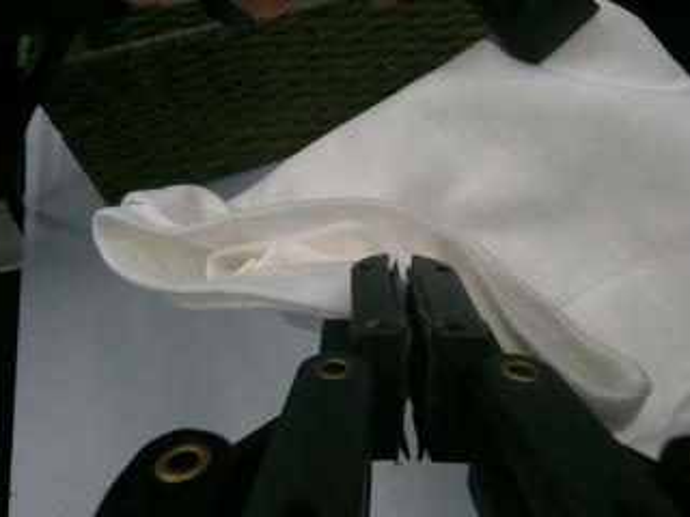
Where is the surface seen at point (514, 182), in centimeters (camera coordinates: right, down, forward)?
(5.5, -2.5, 15.2)

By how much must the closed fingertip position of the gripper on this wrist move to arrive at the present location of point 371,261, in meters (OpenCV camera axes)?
(-0.004, -0.008, -0.005)

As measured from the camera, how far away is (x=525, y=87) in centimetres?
14.6

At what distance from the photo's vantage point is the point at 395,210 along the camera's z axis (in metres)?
0.13

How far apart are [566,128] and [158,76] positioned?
0.881 ft

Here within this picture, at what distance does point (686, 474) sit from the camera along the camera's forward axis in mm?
53

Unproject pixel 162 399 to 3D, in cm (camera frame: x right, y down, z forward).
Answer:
(-10.5, 8.1, 26.9)

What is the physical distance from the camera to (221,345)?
28.9 centimetres

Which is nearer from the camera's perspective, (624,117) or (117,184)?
(624,117)

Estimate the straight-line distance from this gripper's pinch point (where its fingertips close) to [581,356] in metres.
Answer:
0.05

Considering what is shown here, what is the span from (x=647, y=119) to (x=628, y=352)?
66 millimetres

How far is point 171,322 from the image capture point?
0.30 m

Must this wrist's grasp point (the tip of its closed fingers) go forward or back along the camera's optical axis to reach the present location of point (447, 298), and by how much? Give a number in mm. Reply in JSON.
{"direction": "back", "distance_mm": 26}

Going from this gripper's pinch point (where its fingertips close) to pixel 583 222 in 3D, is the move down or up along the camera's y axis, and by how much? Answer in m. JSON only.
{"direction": "up", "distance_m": 0.020}

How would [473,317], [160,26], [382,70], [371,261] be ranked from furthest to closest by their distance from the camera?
[160,26], [382,70], [371,261], [473,317]

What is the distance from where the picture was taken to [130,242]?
0.11m

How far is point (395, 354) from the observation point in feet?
0.26

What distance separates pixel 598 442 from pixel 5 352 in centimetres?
42.7

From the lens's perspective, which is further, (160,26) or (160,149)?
(160,26)

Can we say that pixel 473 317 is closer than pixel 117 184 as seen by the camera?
Yes

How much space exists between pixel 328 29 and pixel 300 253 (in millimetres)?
259

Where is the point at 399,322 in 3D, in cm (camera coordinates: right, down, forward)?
(0.9, 1.1, 8.0)

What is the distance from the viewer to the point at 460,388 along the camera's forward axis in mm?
76

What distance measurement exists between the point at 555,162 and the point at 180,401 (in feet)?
0.76

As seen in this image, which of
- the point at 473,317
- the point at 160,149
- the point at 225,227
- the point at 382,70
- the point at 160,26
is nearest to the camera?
the point at 473,317

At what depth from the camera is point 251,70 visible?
0.33 meters

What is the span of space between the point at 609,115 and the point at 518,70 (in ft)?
0.10
